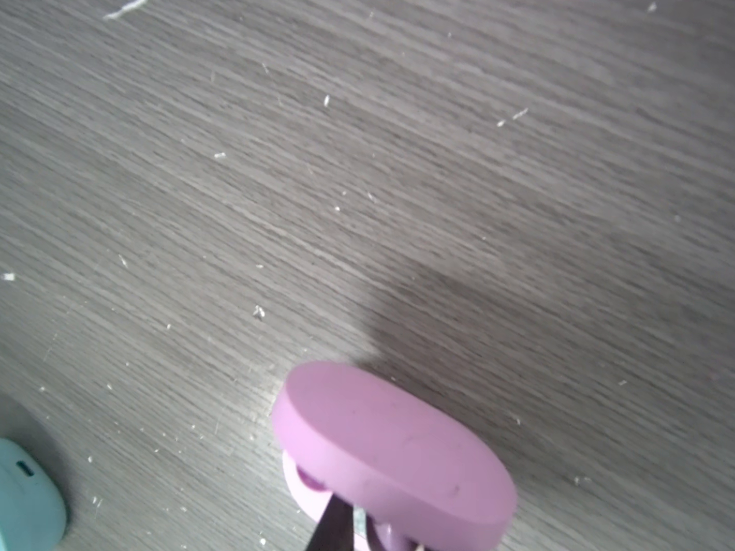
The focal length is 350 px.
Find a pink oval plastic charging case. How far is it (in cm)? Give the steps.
Location: (369, 445)
Opposite edges: (271, 416), (511, 519)
Size in the image = √((511 − 271)² + (519 − 416)²) = 261 px
True size ≈ 5.7 cm
Depth = focal length × true size ÷ size in the image = 350 × 5.7 ÷ 261 = 7.6 cm
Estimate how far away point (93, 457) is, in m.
0.149
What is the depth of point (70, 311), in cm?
14.5
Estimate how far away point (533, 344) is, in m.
0.108
